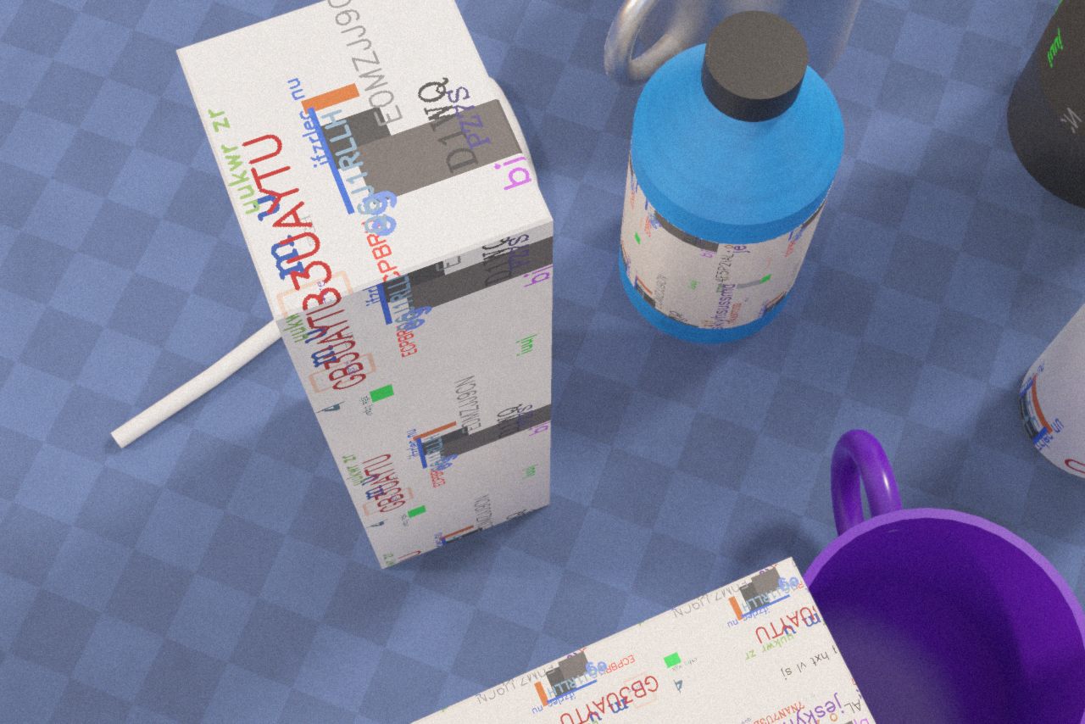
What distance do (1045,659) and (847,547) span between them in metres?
0.075

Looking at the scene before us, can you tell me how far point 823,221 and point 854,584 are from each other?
0.466 ft

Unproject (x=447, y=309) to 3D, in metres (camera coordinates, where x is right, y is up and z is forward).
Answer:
(-0.022, 0.012, 0.348)

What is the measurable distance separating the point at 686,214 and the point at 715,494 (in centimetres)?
11.7

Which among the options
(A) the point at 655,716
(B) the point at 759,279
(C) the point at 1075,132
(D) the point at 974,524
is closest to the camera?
(A) the point at 655,716

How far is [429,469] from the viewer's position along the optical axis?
0.449 meters

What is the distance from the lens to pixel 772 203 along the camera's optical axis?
1.525 feet

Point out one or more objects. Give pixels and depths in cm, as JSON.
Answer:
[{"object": "mug", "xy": [943, 608], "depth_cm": 52.1}, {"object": "box", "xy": [393, 255], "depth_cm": 32.3}]

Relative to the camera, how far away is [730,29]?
1.450ft

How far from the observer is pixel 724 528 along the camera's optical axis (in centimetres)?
53.5

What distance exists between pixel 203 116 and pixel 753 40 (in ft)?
0.580

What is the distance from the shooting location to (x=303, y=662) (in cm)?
51.8

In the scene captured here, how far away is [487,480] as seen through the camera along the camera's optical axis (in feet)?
1.582

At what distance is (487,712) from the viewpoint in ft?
1.141

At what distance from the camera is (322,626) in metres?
0.523

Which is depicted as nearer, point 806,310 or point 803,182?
point 803,182

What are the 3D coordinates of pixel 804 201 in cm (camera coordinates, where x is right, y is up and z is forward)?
(8.1, 5.0, 46.9)

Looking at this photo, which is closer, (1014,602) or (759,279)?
(1014,602)
